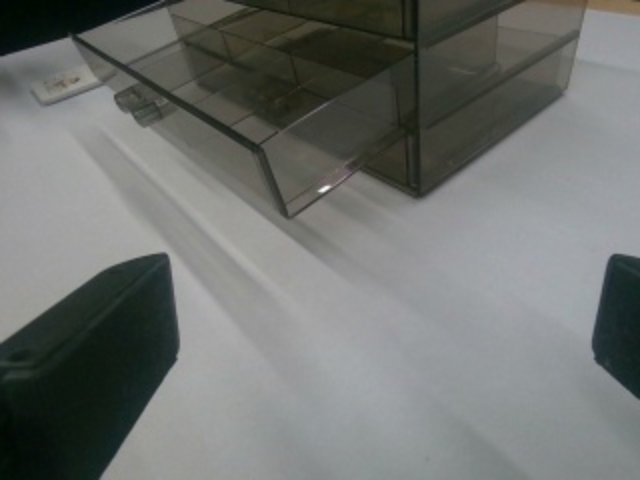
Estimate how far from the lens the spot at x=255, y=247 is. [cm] Around 20 centimetres.
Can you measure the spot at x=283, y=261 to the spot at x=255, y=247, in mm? They're about 18 millimetres apart.
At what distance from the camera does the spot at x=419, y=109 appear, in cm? Roughly 17 centimetres.
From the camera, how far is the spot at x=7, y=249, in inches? 9 inches, roughly.
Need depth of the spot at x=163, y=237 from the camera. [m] Depth: 0.21 metres.
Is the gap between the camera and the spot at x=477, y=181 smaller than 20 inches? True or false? True.
